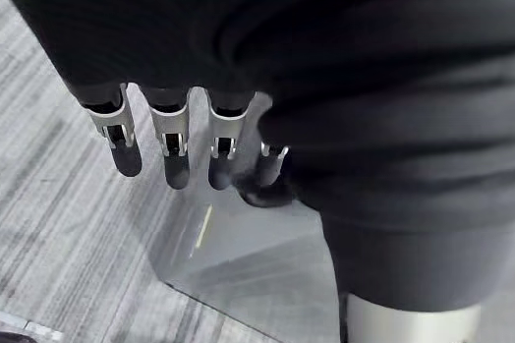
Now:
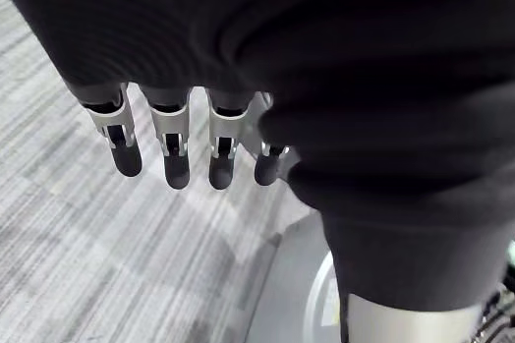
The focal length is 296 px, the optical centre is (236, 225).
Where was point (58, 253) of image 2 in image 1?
[4, 101]
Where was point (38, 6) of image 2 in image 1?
on the gripper
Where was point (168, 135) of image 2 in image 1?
on the gripper
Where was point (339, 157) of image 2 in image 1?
on the gripper
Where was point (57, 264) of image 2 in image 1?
[4, 112]
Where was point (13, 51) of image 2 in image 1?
out of view
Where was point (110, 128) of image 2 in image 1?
on the gripper
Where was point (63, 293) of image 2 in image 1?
[12, 138]
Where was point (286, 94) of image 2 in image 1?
on the gripper
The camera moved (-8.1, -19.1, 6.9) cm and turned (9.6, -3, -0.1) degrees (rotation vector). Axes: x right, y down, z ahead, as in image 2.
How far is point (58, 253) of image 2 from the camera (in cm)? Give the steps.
Match in image 1: (4, 101)
Lens distortion: small
Without the rotation = (4, 101) rotated by (-9.6, 3, 0.1) degrees = (39, 159)
Disparity in y = 159 − 253 = -94 px
Pixels from centre = 159 − 225 = -66 px
Depth = (focal length × move down − pixels from centre × move ahead) ÷ disparity = (296 × (-19.1) − (-66) × 6.9) ÷ (-94) = (-5653.6 − (-455.4)) ÷ (-94) = -5198.2 ÷ (-94) = 55.3 cm
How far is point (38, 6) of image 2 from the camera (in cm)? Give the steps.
Match in image 1: it moves with the camera, so can't triangulate
Estimated depth ≈ 5.8 cm
